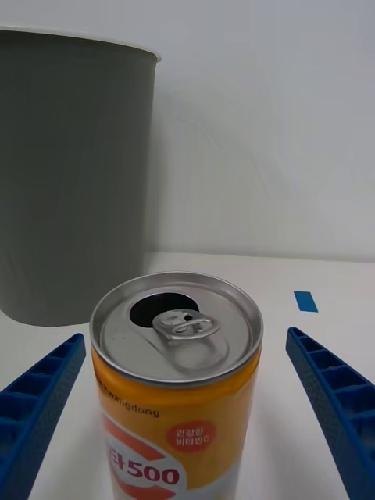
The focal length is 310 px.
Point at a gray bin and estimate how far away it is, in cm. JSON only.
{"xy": [70, 180], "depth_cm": 22.9}
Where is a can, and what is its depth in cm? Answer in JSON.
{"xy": [176, 391], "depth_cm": 7.2}
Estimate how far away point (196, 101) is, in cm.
35.8
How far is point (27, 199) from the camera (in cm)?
22.6
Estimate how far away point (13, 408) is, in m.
0.095
